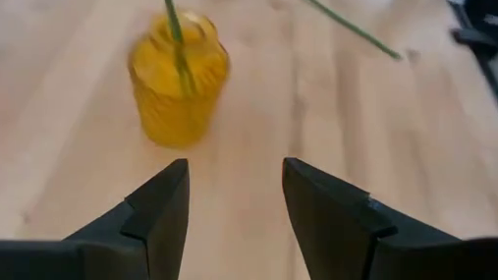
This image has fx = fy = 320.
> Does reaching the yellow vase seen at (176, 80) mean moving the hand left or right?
Left.
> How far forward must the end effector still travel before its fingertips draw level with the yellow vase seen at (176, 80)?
4.1 in.
